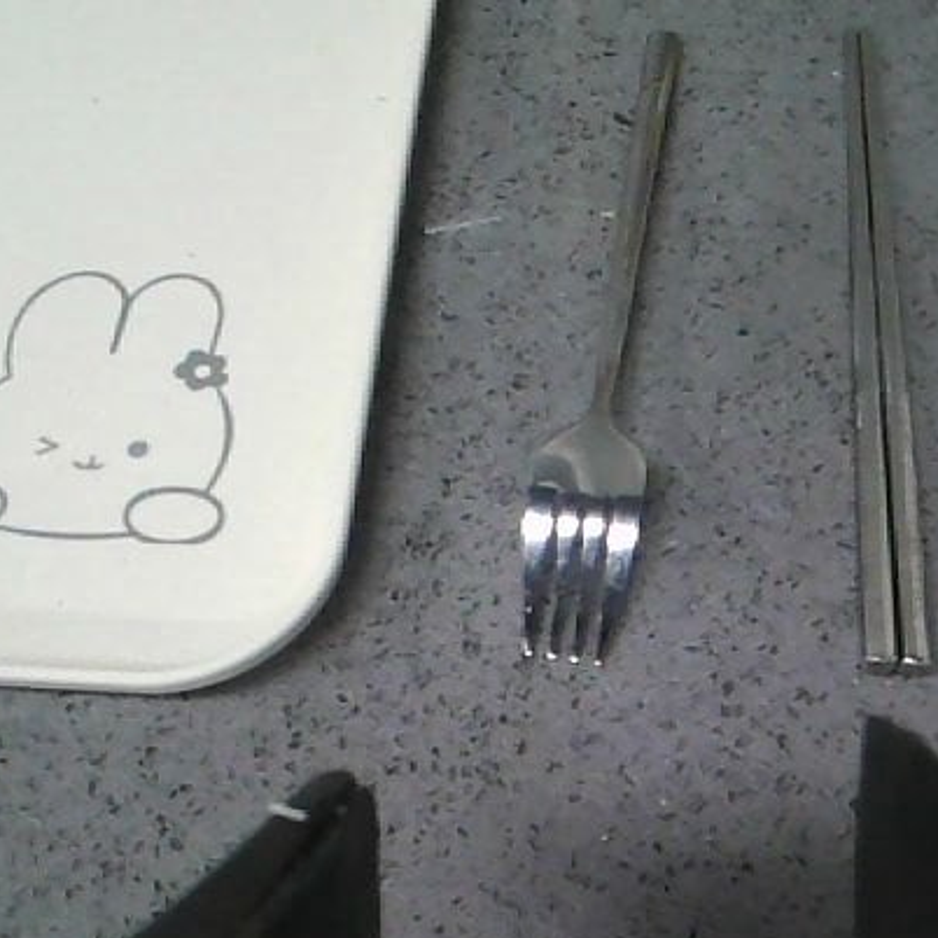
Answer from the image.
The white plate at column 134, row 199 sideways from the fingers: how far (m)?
That's 0.120 m to the left.
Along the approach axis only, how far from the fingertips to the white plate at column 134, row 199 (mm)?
Still 197 mm.
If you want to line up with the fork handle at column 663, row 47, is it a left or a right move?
I'd say right.
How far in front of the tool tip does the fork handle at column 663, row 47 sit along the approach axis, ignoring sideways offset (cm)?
That'd be 24.2 cm.
